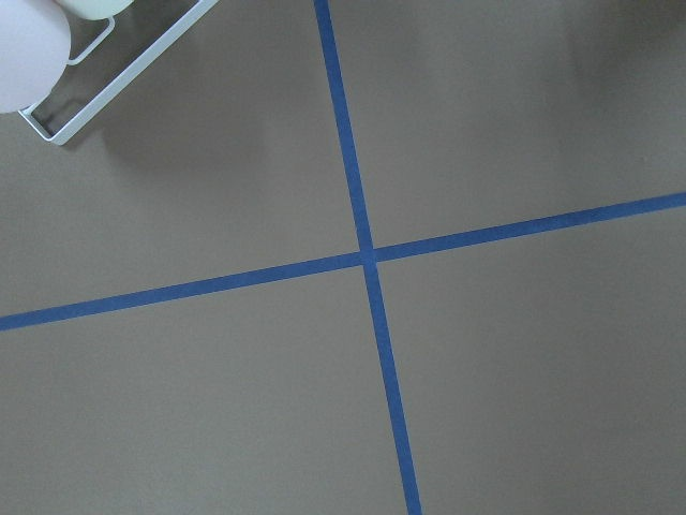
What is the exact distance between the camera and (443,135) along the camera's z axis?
13.90 inches

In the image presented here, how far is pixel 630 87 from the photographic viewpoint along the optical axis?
351 millimetres

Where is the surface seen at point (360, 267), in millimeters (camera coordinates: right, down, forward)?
(12, 5, 354)

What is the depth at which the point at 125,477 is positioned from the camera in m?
0.358

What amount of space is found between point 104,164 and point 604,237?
359 mm

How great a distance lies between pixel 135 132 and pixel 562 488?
1.298ft

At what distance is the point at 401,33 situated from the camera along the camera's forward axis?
13.91 inches

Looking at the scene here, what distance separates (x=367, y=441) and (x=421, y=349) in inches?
3.00

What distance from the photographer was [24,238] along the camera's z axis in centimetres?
35.8

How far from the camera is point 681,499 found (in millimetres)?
352

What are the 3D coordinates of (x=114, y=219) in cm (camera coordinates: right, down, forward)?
(-16.4, -2.9, 35.7)

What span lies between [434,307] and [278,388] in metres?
0.126

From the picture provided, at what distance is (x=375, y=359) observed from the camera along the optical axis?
1.162 ft

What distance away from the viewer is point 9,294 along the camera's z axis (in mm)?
358

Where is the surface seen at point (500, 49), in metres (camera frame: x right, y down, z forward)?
(0.111, -0.149, 0.352)

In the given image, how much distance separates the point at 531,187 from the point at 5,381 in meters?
0.401

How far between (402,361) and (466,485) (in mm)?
100

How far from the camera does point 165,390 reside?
0.357m
